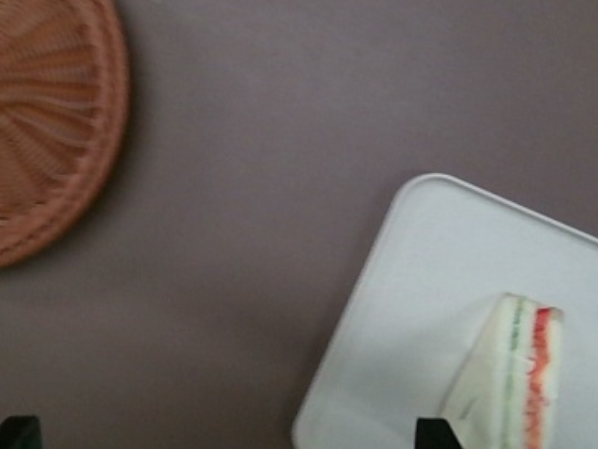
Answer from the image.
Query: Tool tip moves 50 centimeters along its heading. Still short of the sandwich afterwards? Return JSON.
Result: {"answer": false}
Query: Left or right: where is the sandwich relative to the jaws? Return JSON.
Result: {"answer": "right"}
